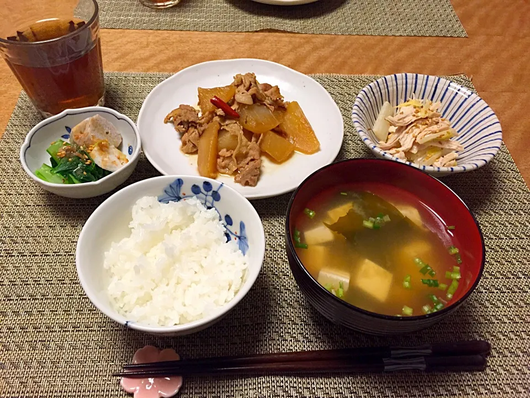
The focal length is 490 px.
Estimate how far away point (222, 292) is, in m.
0.297
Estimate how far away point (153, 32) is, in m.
0.546
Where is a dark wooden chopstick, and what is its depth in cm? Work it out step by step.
Pixel: (307, 359)
Endpoints: (117, 373), (489, 348)
Size in the image = sqrt((489 - 117)^2 + (373 - 348)^2) = 373 px
Physical size: about 22.4 cm
Distance from the camera = focal length * physical size / size in the image = 490 * 22.4 / 373 = 29.4 cm
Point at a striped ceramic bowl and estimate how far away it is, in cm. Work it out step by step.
Pixel: (452, 109)
Endpoints: (358, 94), (502, 137)
Size in the image = sqrt((502 - 358)^2 + (137 - 94)^2) = 150 px
Physical size: about 12.4 cm
Distance from the camera = focal length * physical size / size in the image = 490 * 12.4 / 150 = 40.5 cm
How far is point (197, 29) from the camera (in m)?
0.553
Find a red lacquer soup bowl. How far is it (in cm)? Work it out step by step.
Pixel: (426, 197)
Endpoints: (285, 223), (484, 256)
Size in the image = sqrt((484 - 285)^2 + (256 - 223)^2) = 202 px
Physical size: about 12.6 cm
Distance from the camera = focal length * physical size / size in the image = 490 * 12.6 / 202 = 30.6 cm
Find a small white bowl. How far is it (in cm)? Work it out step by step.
Pixel: (118, 229)
Endpoints: (75, 258), (259, 219)
Size in the image = sqrt((259 - 75)^2 + (258 - 219)^2) = 188 px
Physical size: about 12.3 cm
Distance from the camera = focal length * physical size / size in the image = 490 * 12.3 / 188 = 32.1 cm
